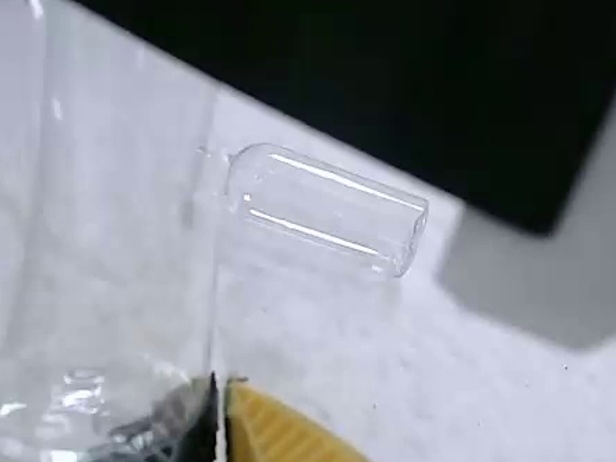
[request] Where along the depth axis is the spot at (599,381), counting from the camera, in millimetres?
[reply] 283 millimetres
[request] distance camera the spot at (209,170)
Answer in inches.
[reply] 13.0 inches
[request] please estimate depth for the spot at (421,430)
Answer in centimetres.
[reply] 24.2 centimetres
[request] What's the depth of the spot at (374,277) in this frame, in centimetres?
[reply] 29.6 centimetres
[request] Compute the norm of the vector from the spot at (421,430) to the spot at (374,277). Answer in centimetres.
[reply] 7.8 centimetres
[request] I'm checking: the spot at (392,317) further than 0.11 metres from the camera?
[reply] yes
